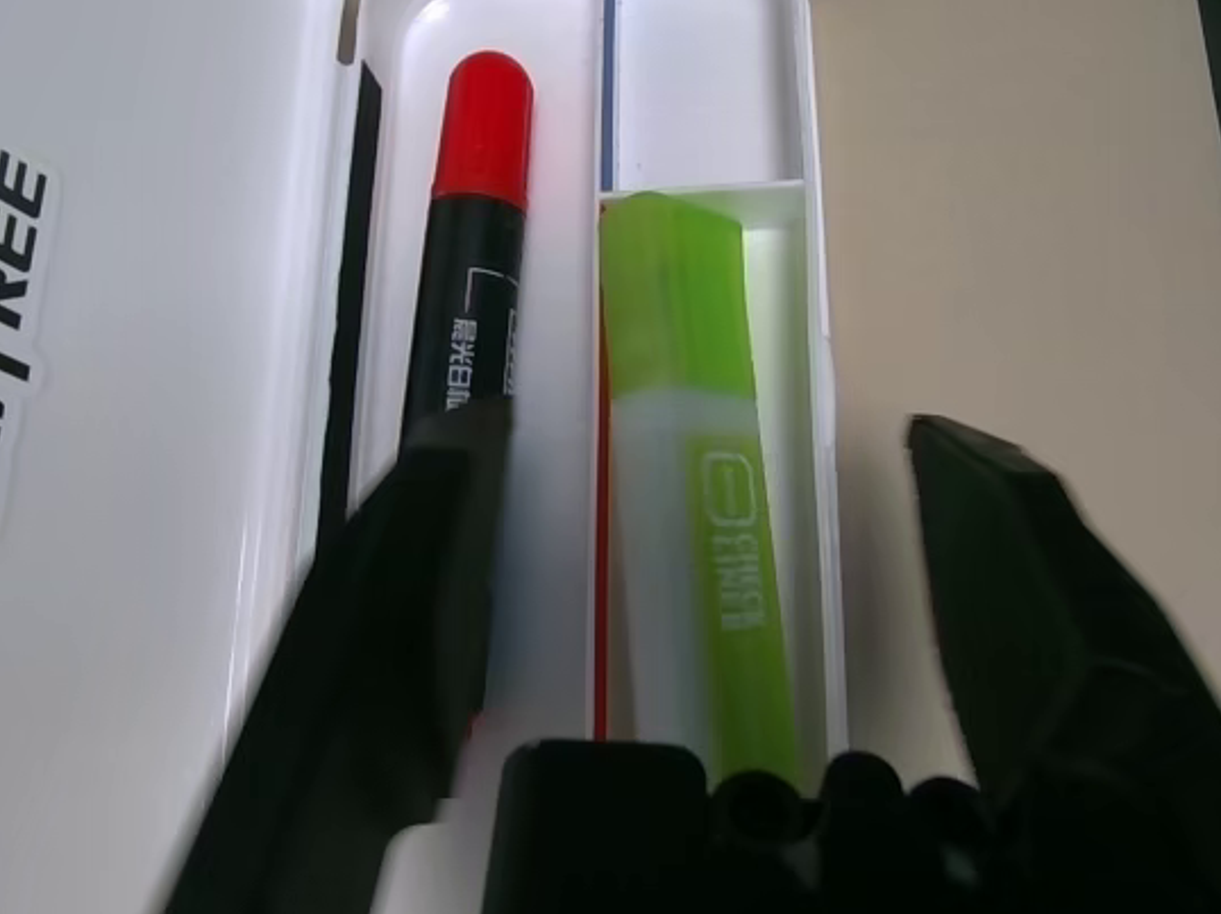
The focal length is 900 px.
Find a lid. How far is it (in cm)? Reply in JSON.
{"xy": [672, 261], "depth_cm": 15.4}
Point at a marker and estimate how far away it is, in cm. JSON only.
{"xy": [464, 329], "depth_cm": 15.4}
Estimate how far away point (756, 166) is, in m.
0.167
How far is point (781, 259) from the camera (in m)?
0.161
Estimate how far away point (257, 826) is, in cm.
6.3
